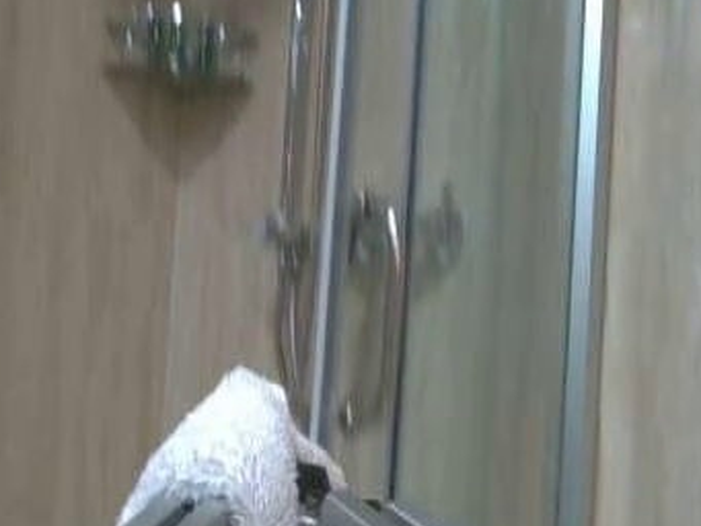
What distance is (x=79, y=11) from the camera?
1276mm

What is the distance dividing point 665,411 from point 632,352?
0.062 m

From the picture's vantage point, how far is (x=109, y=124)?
1.333 m

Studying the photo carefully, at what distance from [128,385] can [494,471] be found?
0.770m

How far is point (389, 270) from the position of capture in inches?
43.32

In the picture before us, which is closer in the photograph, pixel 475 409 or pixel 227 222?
pixel 475 409

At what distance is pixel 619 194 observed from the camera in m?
0.907

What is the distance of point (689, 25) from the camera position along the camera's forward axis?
2.898 ft

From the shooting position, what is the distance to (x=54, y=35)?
48.57 inches

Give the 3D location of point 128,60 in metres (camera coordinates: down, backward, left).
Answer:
(-0.319, -1.346, 0.464)

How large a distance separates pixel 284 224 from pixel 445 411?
14.29 inches

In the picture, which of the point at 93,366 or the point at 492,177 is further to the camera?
the point at 93,366

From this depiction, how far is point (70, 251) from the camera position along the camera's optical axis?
126.3cm

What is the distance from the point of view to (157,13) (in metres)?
1.345

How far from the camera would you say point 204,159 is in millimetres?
1424

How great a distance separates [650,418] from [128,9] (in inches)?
43.37

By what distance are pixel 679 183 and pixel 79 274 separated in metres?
1.018

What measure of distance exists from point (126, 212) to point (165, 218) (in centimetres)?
9.8

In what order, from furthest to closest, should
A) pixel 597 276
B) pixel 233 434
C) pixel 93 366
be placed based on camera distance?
pixel 93 366 → pixel 597 276 → pixel 233 434

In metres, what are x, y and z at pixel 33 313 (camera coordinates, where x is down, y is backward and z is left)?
(0.072, -1.205, 0.606)

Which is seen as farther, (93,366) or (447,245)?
(93,366)

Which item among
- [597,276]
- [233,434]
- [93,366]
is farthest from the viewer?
[93,366]

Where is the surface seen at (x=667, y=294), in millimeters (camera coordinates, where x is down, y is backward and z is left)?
(28, -868, -369)
